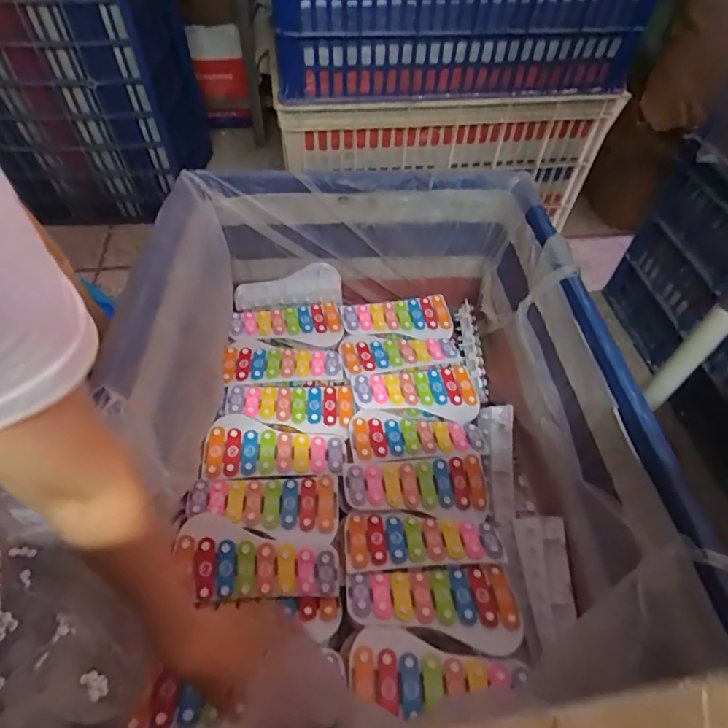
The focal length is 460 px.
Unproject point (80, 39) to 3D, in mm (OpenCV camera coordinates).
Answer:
(-618, -709, 1007)

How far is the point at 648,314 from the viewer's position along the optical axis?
3.819 feet

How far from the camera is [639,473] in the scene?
512 mm

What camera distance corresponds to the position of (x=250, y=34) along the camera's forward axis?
4.856 feet

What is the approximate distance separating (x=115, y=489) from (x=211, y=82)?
1.795 metres

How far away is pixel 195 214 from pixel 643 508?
2.454ft

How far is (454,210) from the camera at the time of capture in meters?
0.854

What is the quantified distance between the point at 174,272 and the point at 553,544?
2.264 feet

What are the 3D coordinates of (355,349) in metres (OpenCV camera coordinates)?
(-0.017, -0.028, 0.917)

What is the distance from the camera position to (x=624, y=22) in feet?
3.137

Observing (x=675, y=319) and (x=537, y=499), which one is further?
(x=675, y=319)

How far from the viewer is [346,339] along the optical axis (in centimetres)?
96.0

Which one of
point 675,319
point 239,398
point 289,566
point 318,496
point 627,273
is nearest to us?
point 289,566

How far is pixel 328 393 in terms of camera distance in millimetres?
856

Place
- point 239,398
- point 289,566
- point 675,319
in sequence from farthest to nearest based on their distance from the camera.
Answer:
1. point 675,319
2. point 239,398
3. point 289,566

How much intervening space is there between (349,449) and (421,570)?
0.743 feet

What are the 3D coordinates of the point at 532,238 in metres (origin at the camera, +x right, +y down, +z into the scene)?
(0.282, -0.210, 0.775)

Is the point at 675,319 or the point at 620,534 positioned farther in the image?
the point at 675,319

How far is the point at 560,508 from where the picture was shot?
0.684 m

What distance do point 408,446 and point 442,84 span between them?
77.4 centimetres

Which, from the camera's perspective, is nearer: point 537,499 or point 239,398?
point 537,499

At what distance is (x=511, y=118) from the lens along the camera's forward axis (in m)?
1.056

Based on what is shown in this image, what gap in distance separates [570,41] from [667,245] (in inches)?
18.98
